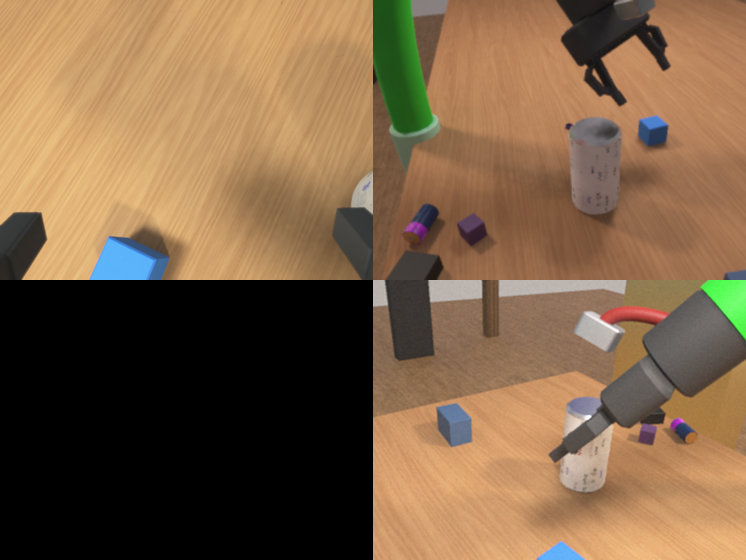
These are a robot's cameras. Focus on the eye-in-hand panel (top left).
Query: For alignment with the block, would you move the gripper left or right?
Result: Left, I think.
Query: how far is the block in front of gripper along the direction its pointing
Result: Around 73 millimeters forward.
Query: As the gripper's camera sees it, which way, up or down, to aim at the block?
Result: It's down.
